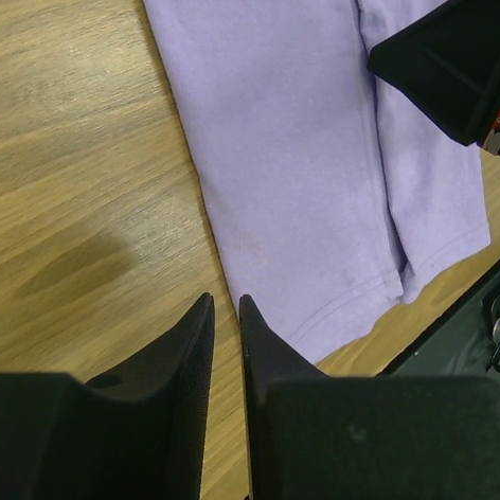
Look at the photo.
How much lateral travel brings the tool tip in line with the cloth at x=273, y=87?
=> right 2.2 centimetres
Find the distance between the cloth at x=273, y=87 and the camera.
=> 21.0 centimetres
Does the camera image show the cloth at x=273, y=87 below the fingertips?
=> no
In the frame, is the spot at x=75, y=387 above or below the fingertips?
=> below
